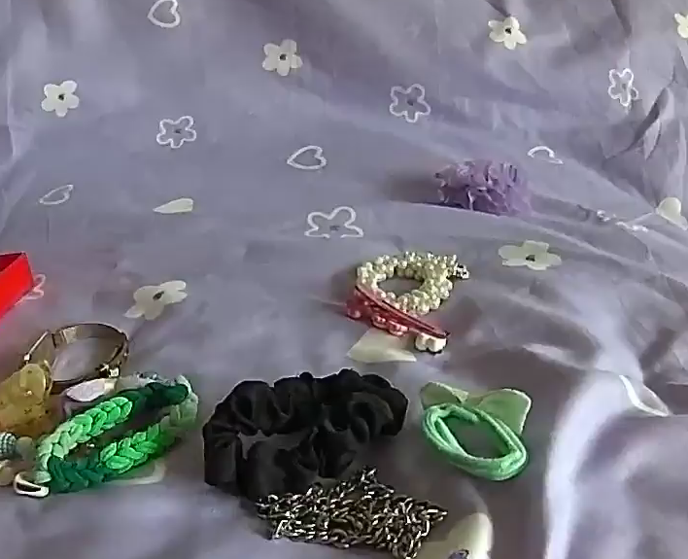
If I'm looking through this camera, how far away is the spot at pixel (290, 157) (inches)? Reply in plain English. From the lens, the spot at pixel (290, 157) is about 22.6 in away.
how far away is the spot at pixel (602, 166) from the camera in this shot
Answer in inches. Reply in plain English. The z-distance from the camera to the spot at pixel (602, 166) is 23.2 in.
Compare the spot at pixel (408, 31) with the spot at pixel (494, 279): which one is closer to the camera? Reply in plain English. Checking the spot at pixel (408, 31) against the spot at pixel (494, 279), the one with less depth is the spot at pixel (494, 279).
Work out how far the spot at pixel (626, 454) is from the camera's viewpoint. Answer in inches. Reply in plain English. Seen from the camera, the spot at pixel (626, 454) lies at a depth of 8.7 in.
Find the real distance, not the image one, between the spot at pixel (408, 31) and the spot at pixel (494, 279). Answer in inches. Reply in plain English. The distance separating the spot at pixel (408, 31) and the spot at pixel (494, 279) is roughly 13.9 in.
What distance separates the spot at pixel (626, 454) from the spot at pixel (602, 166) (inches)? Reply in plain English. Taking depth into account, the spot at pixel (626, 454) and the spot at pixel (602, 166) are 17.5 in apart.
